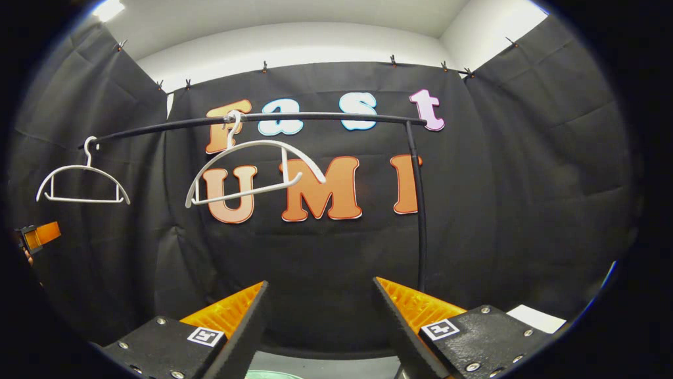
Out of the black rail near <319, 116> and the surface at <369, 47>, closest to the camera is the black rail near <319, 116>.
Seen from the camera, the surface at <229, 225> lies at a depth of 0.98m.
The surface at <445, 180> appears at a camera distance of 1.08m.
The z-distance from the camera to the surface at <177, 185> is 0.93m.
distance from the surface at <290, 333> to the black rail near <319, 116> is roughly 1.27m
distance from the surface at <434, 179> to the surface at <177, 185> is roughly 1.45m
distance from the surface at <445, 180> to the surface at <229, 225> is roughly 1.22m
